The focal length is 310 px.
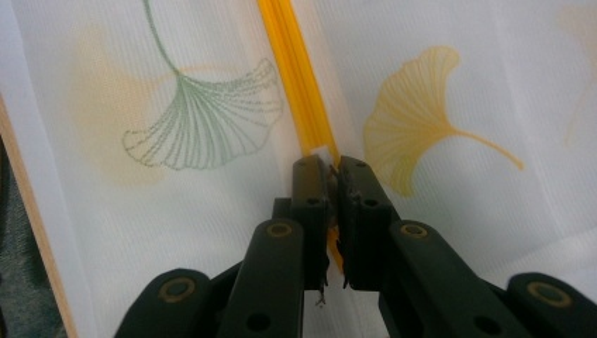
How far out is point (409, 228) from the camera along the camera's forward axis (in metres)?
0.072

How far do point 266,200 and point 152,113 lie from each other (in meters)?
0.059

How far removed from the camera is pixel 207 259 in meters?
0.106

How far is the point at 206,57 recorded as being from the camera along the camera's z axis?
11.9 centimetres

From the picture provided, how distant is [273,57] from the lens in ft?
0.393

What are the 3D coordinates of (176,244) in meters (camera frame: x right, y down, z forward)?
(-0.042, 0.026, 0.106)

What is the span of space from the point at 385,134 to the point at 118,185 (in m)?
0.099

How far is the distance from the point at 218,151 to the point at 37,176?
61mm

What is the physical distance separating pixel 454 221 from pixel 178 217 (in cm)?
10.3

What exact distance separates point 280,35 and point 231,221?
7.0cm

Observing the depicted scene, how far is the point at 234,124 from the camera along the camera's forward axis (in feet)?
0.394

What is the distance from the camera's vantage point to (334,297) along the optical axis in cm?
10.0

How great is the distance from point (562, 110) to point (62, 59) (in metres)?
0.189

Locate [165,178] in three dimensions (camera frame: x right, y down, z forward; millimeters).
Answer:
(-46, 3, 107)

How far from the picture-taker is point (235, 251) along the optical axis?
4.19 inches

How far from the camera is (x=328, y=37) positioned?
122 mm

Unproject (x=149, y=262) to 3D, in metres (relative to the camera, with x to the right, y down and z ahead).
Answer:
(-0.051, 0.032, 0.105)

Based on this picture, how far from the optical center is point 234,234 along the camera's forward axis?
4.15 inches
